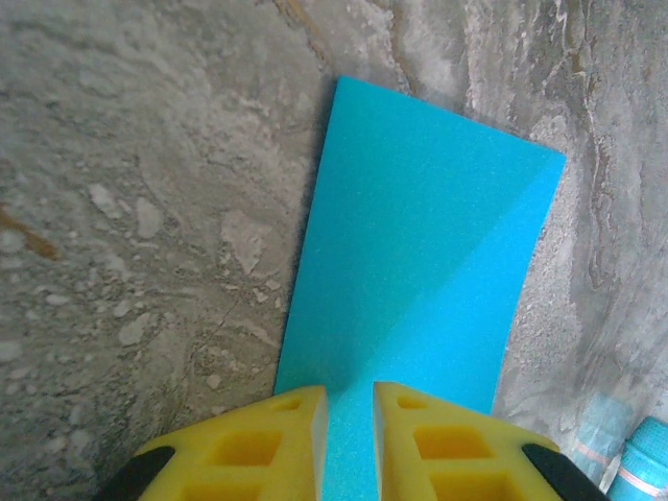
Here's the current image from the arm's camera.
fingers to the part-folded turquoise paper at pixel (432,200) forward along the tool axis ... 0.022 m
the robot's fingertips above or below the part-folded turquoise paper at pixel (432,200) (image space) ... below
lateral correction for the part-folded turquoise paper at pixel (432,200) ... right
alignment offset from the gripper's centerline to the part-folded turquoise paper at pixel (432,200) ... 0.020 m right; 0.041 m up
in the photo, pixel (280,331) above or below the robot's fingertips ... above
